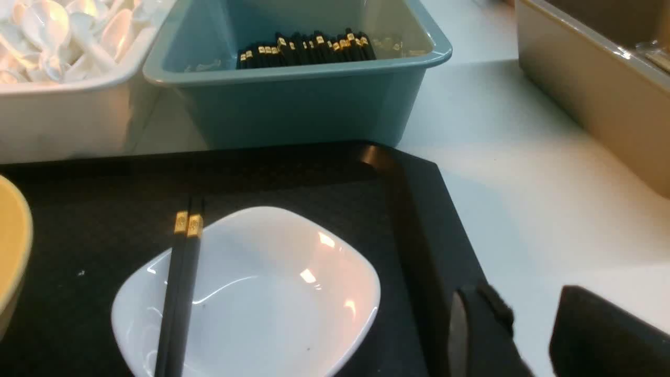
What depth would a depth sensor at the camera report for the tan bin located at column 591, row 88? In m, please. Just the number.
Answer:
0.384
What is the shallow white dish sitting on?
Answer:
A black tray
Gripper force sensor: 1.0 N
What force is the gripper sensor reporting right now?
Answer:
1.0 N
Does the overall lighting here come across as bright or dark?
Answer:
Bright
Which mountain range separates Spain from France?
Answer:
The Pyrenees separate Spain from France.
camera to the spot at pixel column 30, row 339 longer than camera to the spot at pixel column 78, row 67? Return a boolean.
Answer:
false
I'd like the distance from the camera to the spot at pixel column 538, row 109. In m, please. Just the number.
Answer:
0.454
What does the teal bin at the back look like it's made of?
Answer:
Glossy plastic
